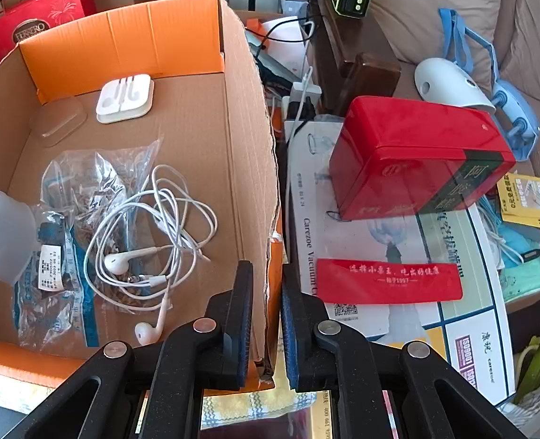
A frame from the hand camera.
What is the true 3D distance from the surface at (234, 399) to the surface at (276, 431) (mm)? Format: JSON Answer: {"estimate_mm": 127}
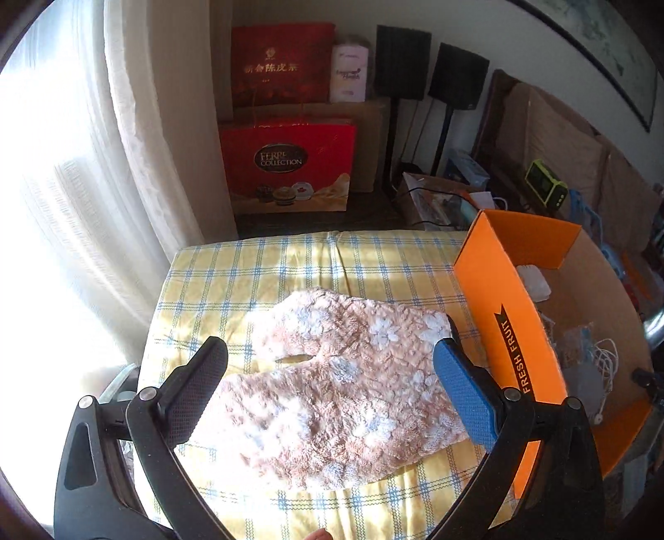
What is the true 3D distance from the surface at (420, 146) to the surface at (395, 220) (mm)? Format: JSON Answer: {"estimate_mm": 493}
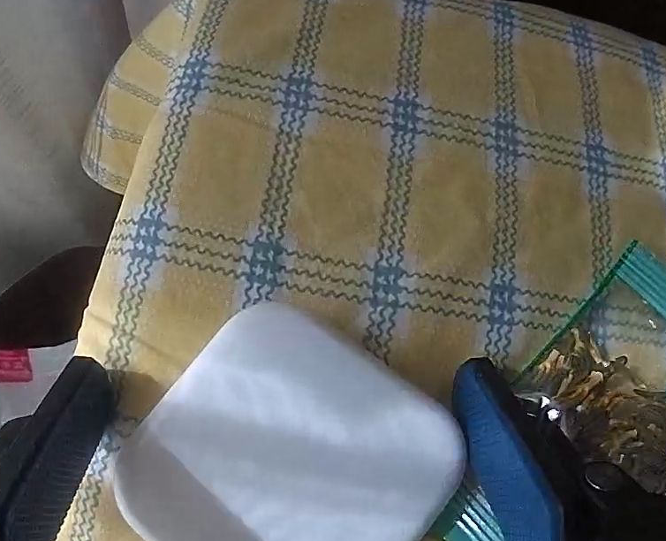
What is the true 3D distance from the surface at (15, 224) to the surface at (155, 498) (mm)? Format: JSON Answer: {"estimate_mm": 246}
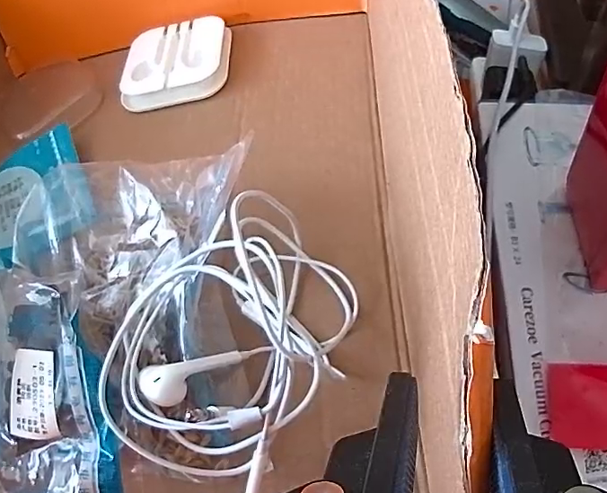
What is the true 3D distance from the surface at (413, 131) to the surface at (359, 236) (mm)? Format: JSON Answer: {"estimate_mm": 52}
